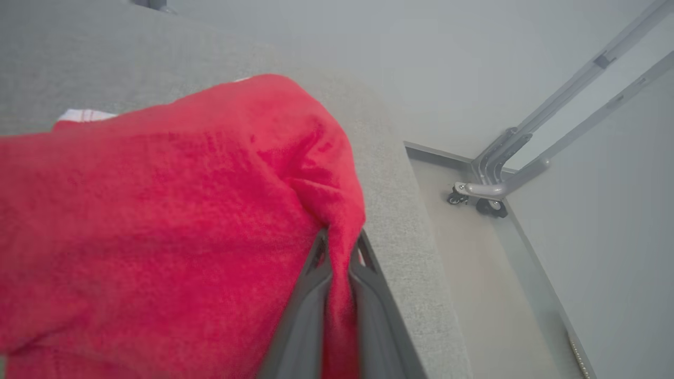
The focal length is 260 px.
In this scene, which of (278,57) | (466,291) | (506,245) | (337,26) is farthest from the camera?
(506,245)

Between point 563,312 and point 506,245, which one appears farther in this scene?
point 506,245

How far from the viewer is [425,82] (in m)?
0.665

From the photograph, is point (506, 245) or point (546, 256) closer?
point (546, 256)

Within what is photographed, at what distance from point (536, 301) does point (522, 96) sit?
594mm

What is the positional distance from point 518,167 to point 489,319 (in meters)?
0.613

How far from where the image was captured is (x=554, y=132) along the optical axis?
0.824 m

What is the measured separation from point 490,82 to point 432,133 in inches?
7.83

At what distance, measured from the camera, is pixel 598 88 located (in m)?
0.694

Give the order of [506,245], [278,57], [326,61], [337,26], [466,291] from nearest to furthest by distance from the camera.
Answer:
1. [278,57]
2. [337,26]
3. [326,61]
4. [466,291]
5. [506,245]

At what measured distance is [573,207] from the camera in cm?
64.7

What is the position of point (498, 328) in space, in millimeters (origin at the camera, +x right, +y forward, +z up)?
(405, 638, -296)

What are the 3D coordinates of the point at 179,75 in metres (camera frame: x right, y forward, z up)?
(-0.140, 0.228, 0.120)

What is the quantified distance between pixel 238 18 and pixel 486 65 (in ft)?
1.907

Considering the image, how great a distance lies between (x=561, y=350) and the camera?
65.5cm

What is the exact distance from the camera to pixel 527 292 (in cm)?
75.7

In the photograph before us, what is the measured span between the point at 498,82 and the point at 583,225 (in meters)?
0.421

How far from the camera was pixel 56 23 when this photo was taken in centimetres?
21.4

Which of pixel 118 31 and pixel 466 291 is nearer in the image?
pixel 118 31

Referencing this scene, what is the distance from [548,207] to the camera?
2.302 ft

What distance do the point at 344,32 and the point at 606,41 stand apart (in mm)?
647

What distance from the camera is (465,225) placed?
2.706 ft

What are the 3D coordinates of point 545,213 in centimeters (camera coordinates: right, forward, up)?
(58.0, 70.7, -1.1)
